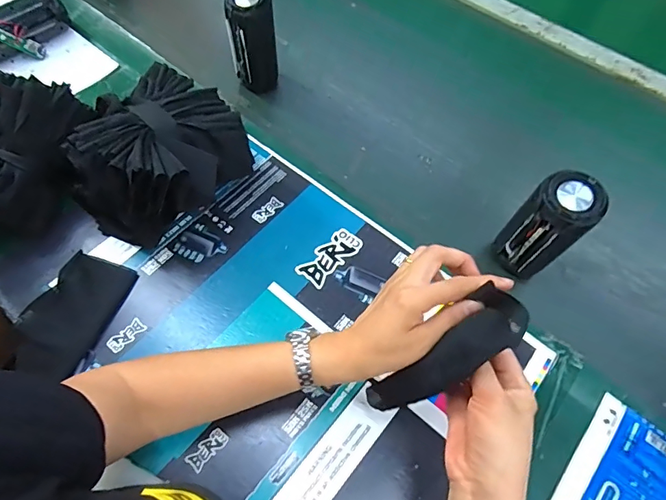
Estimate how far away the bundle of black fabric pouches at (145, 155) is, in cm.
54.5
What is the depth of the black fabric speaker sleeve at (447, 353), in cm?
38.3
